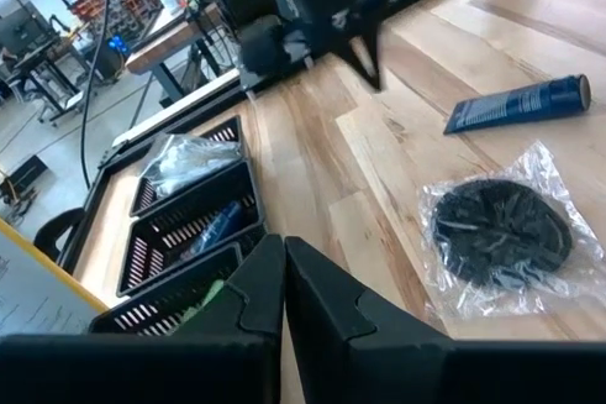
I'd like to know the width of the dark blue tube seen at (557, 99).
2.9 centimetres

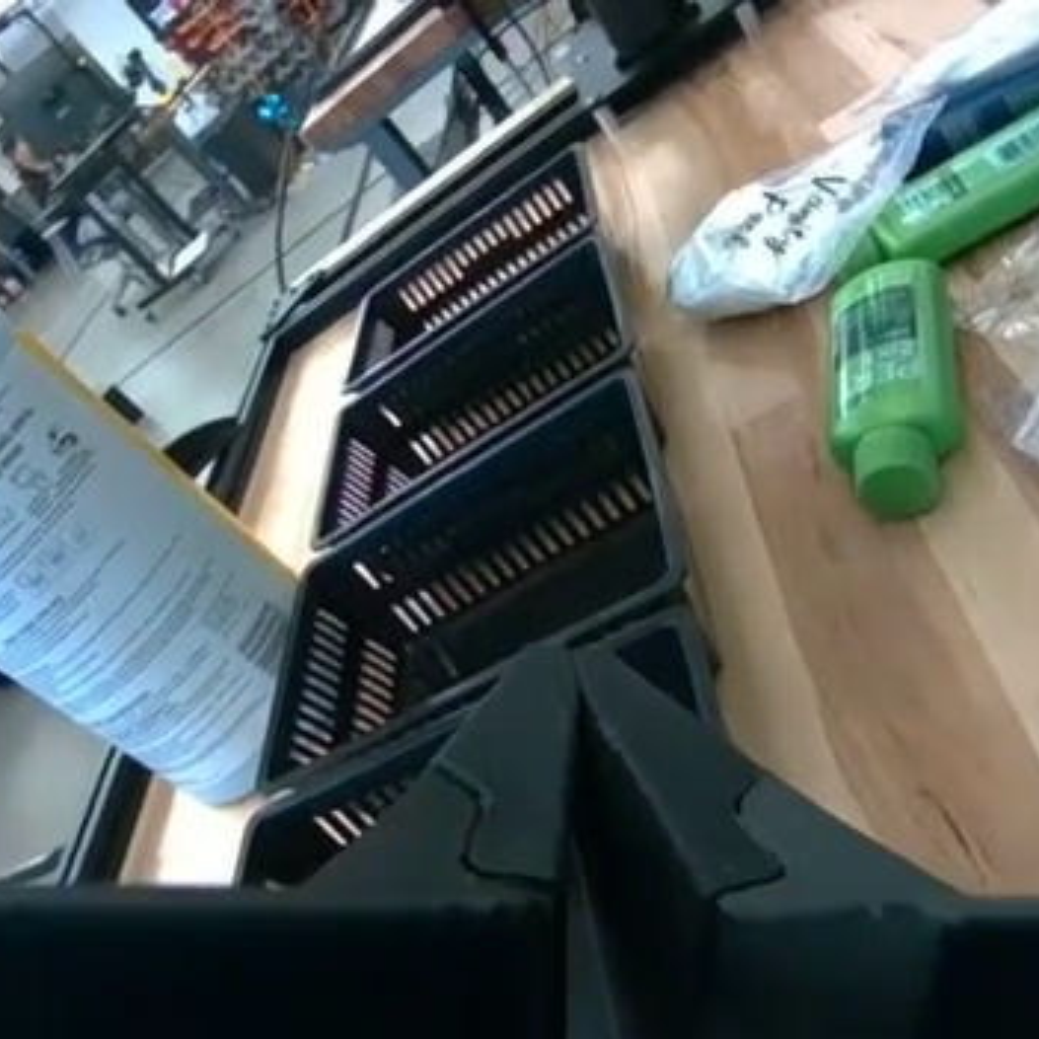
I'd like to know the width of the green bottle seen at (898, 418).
3.7 centimetres

